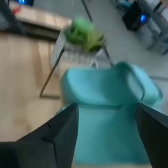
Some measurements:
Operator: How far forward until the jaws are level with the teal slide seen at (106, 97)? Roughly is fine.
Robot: around 15 cm
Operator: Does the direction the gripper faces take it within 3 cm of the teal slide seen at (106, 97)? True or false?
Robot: false
